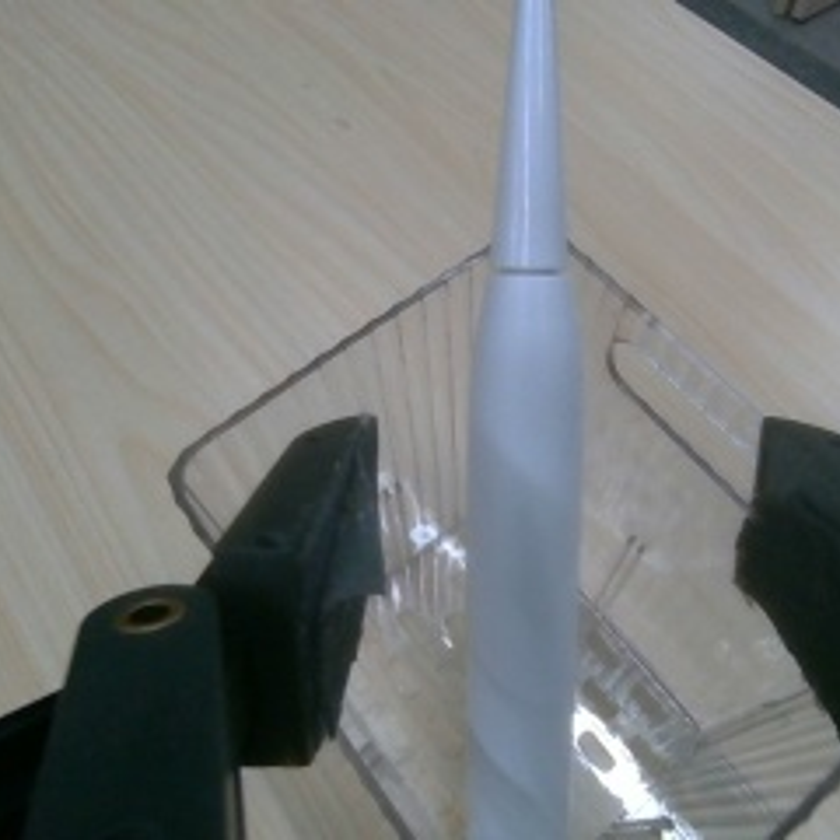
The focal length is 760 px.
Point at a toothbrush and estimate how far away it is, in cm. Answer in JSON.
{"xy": [526, 376], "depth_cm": 14.6}
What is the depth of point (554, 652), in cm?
14.8
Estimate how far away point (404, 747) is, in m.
0.211
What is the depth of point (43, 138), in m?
0.328
